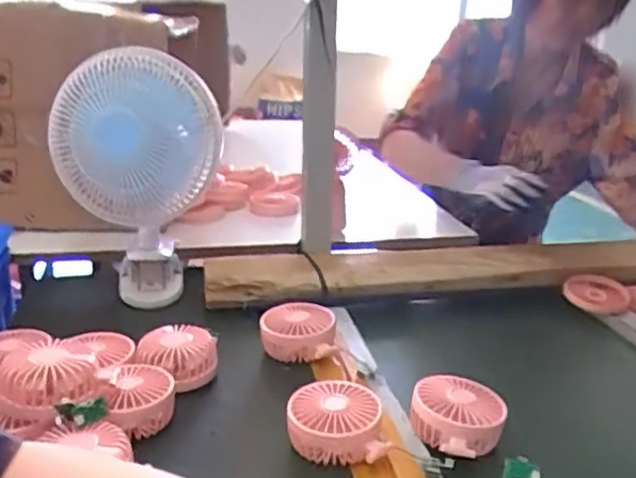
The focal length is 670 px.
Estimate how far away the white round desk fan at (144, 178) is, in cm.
89.3
